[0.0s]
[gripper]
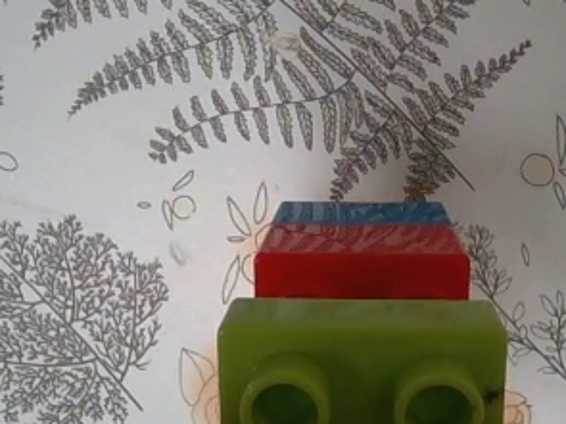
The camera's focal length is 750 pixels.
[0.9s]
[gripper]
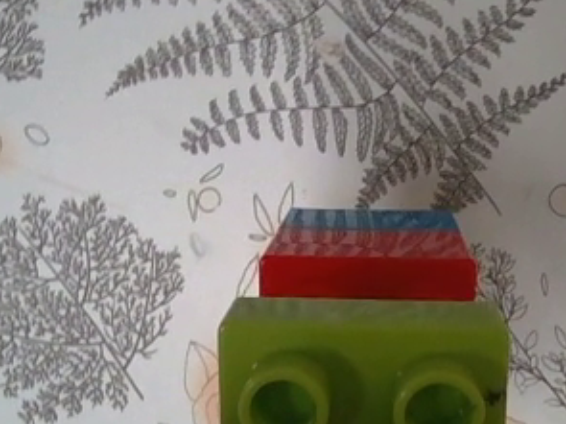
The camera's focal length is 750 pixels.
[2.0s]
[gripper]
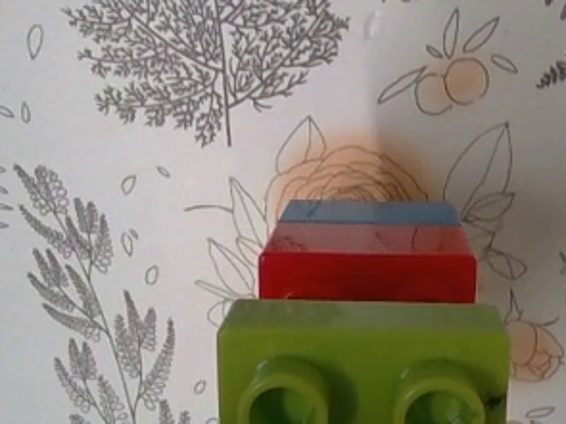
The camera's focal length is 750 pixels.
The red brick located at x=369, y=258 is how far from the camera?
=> 0.105 m.
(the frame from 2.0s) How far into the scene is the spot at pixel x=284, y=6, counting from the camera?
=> 0.170 m.
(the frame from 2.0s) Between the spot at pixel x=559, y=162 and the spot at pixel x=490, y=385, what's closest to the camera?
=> The spot at pixel x=490, y=385.
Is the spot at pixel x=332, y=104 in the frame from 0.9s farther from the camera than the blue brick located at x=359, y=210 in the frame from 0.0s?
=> Yes.
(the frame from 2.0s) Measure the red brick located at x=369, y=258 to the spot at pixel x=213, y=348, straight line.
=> 0.107 m.
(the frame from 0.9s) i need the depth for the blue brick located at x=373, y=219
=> 0.129 m.
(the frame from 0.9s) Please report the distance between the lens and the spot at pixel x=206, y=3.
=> 0.179 m.
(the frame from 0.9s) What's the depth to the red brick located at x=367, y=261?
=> 0.104 m.
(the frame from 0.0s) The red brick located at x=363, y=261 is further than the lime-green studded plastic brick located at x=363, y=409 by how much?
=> 0.023 m.
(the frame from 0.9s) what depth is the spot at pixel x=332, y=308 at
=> 0.087 m.
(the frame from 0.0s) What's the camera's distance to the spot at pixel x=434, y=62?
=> 0.175 m.
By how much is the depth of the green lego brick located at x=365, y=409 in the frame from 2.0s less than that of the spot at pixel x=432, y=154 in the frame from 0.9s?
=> 0.097 m.
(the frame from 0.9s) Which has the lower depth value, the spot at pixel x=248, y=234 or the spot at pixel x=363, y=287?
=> The spot at pixel x=363, y=287.
